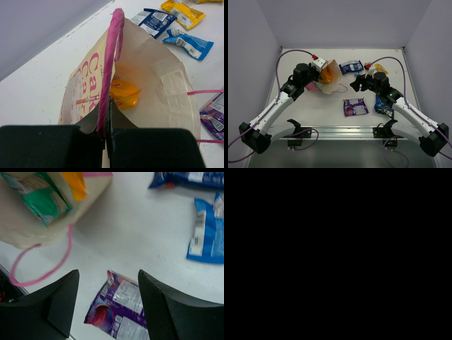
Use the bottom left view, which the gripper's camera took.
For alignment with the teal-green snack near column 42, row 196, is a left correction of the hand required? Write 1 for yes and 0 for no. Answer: 1
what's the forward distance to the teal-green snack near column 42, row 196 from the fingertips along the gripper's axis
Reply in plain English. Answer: Something like 227 millimetres.
